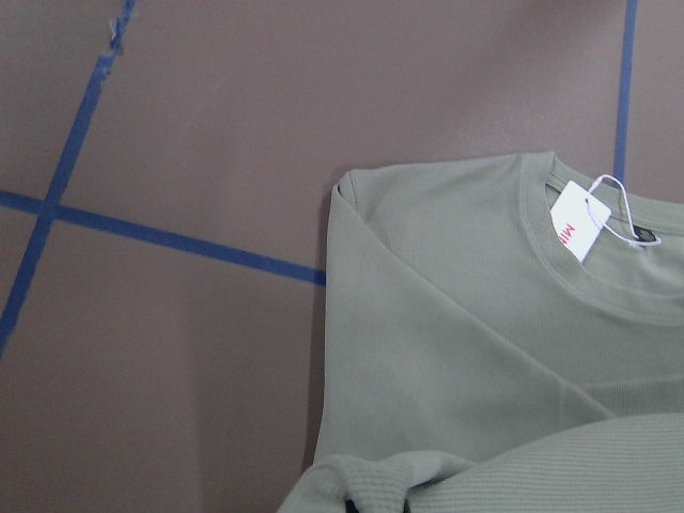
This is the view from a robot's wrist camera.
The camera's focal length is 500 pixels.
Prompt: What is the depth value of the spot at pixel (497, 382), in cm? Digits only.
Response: 34.3

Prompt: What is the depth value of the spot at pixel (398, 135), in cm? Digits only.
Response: 37.3

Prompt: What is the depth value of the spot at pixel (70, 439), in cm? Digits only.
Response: 29.3

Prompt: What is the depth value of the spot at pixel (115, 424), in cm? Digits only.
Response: 29.9

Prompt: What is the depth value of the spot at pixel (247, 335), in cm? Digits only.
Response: 32.3

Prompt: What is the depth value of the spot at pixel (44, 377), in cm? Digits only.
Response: 29.8

